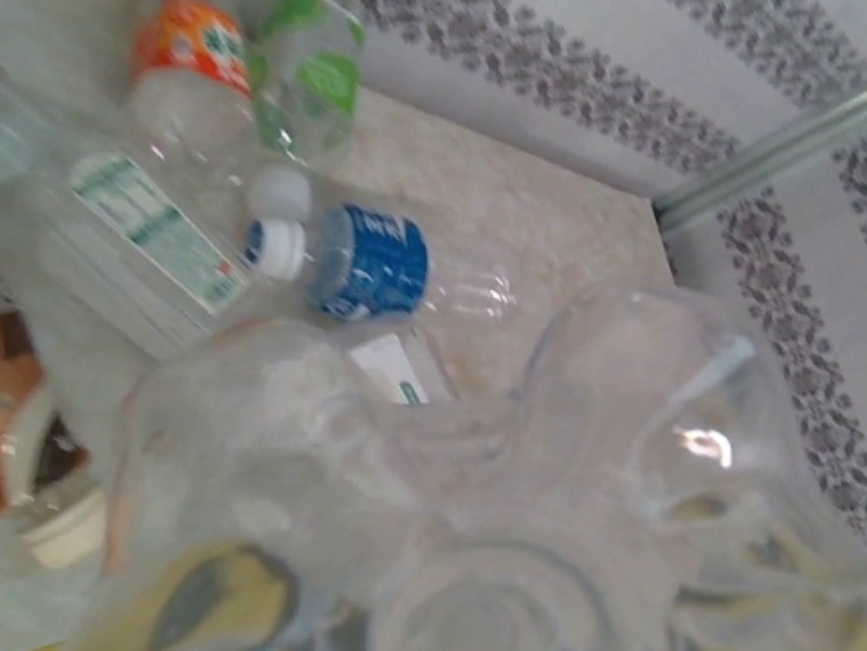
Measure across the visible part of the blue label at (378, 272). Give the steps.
Actual size: about 5.4 cm
Opposite edges: (369, 314), (390, 217)
Size in pixels = sqrt((390 - 369)^2 + (314 - 217)^2) = 99 px
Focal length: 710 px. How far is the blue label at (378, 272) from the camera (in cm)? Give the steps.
Distance from the camera = focal length * actual size / size in pixels = 710 * 5.4 / 99 = 38.7 cm
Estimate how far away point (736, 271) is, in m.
0.784
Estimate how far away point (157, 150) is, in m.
0.323
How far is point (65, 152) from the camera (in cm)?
27.8
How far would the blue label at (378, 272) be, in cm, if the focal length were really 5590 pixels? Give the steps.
Distance from the camera = focal length * actual size / size in pixels = 5590 * 5.4 / 99 = 304.9 cm
